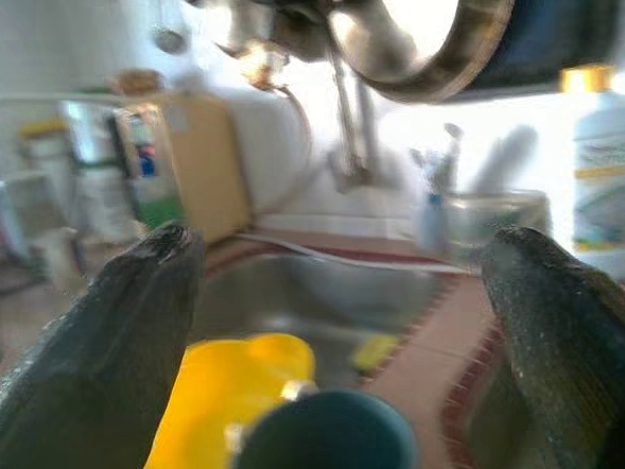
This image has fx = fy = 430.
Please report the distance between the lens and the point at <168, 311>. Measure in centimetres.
In this image, the depth of the point at <168, 311> is roughly 7.7 centimetres.
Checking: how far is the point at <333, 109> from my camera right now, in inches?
The range from the camera to the point at <333, 109> is 28.3 inches.
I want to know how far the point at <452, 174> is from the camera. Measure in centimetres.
Measured from the camera, the point at <452, 174> is 58.4 centimetres away.
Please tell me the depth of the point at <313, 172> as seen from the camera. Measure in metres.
The depth of the point at <313, 172> is 0.793 metres.
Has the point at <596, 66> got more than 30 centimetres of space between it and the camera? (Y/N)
Y.
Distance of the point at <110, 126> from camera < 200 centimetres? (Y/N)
Y.
